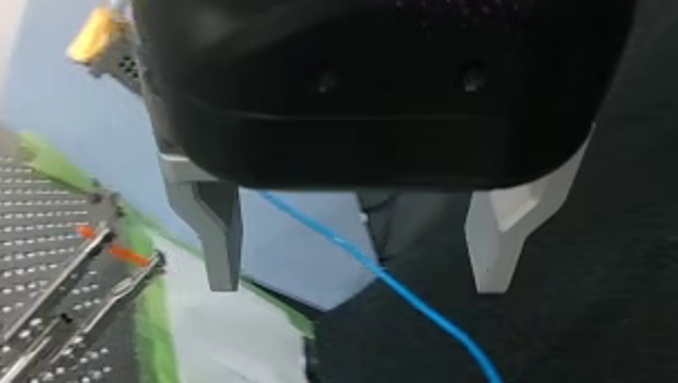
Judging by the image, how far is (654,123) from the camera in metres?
0.76

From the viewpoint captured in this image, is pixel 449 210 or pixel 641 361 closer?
pixel 641 361

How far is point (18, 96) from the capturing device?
31.37 inches

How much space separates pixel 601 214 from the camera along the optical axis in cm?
75.7

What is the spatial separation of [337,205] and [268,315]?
0.40m

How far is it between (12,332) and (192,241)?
583 mm

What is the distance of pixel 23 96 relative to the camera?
80.4cm

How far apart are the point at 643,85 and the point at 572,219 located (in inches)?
6.58

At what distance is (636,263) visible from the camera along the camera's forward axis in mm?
723

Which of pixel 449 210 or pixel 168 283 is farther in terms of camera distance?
pixel 449 210

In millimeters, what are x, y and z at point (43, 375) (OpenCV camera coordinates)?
(-193, 120, 429)

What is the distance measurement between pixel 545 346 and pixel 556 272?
83 mm

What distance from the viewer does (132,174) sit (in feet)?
2.77

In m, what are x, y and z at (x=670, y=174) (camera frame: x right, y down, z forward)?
(0.346, -0.016, 0.733)

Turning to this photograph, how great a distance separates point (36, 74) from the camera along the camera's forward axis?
85.9 centimetres

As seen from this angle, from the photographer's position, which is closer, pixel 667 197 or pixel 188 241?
pixel 667 197

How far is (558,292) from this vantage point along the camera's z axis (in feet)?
2.45

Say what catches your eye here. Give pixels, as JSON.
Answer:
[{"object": "blue cable", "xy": [449, 328]}]
